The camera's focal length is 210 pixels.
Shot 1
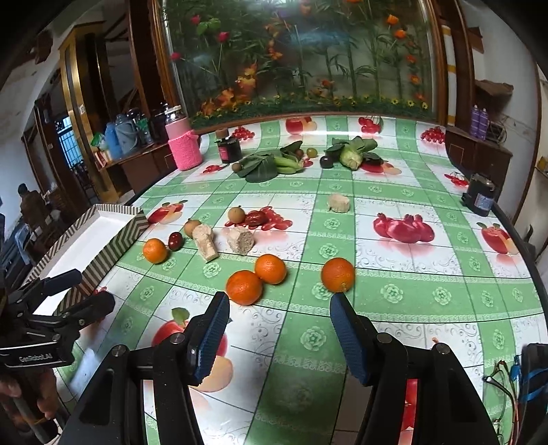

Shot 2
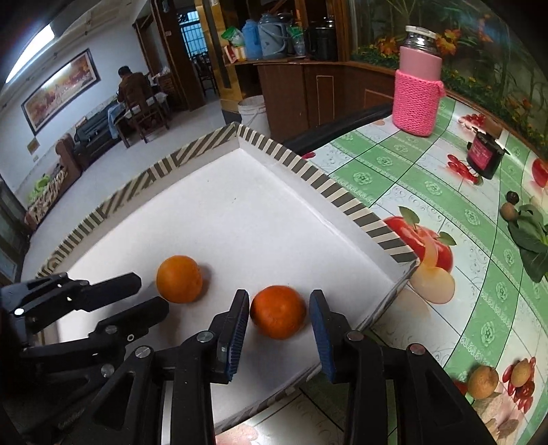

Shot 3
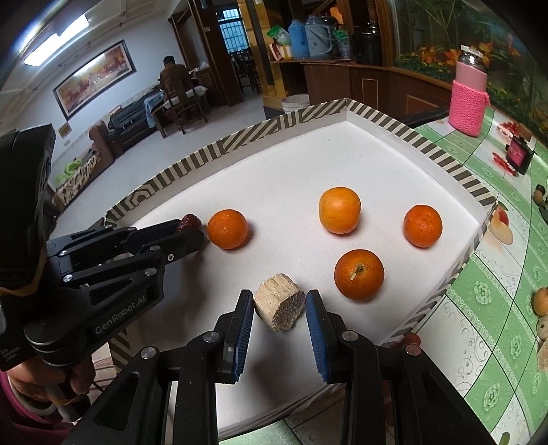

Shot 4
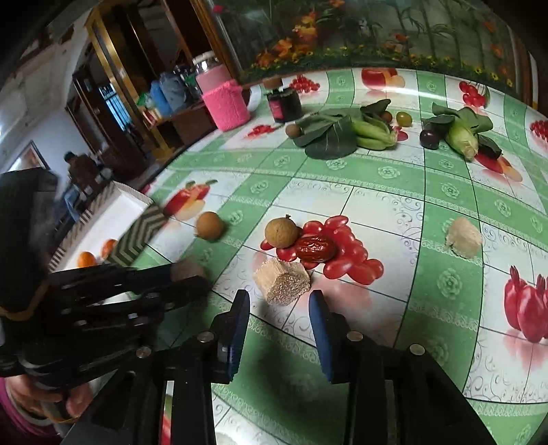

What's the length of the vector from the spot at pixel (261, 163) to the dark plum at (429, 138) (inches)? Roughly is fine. roughly 9 in
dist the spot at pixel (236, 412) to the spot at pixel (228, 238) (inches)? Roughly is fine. roughly 6 in
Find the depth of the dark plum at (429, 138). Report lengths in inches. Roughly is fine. roughly 7 in
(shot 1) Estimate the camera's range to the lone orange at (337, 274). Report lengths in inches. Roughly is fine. roughly 7 in
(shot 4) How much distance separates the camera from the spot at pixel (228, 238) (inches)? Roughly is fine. roughly 7 in
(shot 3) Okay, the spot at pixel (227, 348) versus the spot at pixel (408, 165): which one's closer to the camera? the spot at pixel (227, 348)
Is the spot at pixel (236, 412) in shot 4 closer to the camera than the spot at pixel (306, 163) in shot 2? yes
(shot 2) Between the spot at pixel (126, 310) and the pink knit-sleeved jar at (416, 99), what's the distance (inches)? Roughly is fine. roughly 16 in
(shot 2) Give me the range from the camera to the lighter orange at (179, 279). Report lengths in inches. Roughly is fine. roughly 5 in
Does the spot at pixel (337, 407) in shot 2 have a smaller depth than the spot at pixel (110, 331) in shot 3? no
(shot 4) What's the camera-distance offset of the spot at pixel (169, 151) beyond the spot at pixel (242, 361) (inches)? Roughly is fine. roughly 66 in
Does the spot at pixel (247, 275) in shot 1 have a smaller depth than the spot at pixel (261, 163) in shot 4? yes
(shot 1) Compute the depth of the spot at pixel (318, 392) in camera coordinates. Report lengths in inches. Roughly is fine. roughly 5 in
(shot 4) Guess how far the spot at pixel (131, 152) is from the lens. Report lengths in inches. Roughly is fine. roughly 109 in
